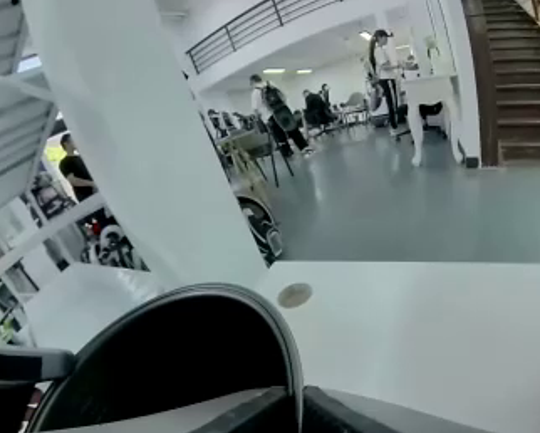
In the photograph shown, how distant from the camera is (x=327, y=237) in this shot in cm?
167.3

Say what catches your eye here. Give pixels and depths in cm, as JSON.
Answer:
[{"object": "pot", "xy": [165, 359], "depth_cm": 16.4}]

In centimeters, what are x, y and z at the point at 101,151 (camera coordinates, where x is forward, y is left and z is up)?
(53.3, 38.0, 15.7)

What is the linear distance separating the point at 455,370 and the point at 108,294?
1.35 metres

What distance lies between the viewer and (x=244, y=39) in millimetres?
5350

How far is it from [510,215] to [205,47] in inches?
268.32

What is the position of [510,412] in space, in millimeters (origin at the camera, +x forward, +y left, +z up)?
(121, -212, -162)

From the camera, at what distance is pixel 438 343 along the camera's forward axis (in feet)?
0.72

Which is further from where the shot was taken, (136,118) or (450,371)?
(136,118)

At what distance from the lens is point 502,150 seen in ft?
5.19

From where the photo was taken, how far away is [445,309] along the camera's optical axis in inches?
9.96

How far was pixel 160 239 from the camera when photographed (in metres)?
0.59

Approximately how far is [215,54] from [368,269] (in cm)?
685.0

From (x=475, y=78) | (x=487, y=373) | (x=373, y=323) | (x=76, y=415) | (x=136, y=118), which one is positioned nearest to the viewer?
(x=76, y=415)

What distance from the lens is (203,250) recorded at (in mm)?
645

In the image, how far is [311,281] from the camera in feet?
1.33

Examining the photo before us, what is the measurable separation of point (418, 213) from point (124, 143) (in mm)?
1624

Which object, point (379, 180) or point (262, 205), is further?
point (379, 180)
